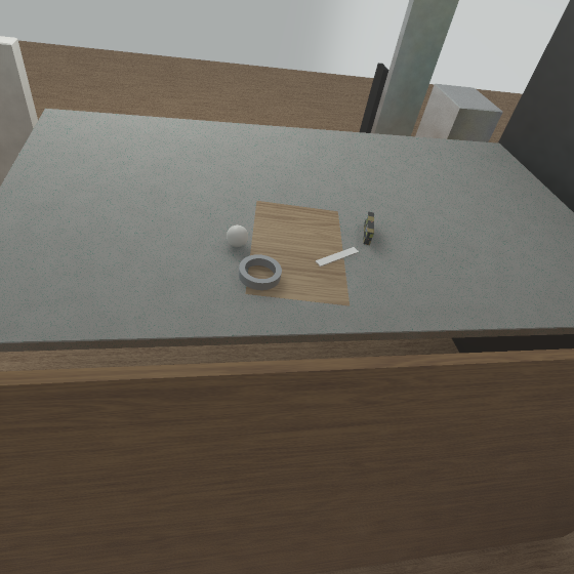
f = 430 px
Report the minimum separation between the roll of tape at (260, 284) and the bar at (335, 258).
around 11.1cm

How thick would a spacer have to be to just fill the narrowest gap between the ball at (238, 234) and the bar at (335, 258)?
around 18.6cm

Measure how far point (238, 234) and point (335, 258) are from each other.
around 26.8cm

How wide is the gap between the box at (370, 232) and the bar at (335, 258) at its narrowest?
around 4.0cm

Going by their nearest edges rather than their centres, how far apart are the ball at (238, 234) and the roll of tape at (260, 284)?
around 5.0cm

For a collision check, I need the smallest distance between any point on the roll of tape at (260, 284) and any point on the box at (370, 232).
around 28.8cm

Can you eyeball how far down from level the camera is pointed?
around 43 degrees

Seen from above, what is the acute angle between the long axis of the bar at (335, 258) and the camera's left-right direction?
around 35 degrees

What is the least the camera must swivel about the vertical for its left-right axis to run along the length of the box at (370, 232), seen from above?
around 81 degrees

